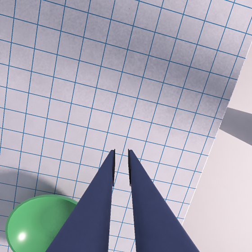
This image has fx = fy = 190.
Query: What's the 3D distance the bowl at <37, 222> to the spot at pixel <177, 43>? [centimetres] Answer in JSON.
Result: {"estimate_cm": 31.1}
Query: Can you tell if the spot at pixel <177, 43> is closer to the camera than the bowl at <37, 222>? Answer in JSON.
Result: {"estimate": true}
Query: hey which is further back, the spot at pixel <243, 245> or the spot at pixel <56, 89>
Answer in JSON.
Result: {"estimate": "spot at pixel <243, 245>"}
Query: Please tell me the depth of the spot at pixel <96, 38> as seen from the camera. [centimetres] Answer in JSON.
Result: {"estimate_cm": 22.5}
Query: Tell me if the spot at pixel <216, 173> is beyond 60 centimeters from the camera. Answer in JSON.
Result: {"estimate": true}
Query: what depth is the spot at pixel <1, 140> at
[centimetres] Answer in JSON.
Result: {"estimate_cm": 25.1}
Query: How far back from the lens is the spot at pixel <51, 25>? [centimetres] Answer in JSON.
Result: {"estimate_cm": 22.0}
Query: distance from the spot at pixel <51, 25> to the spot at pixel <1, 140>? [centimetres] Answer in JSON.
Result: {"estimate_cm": 15.8}
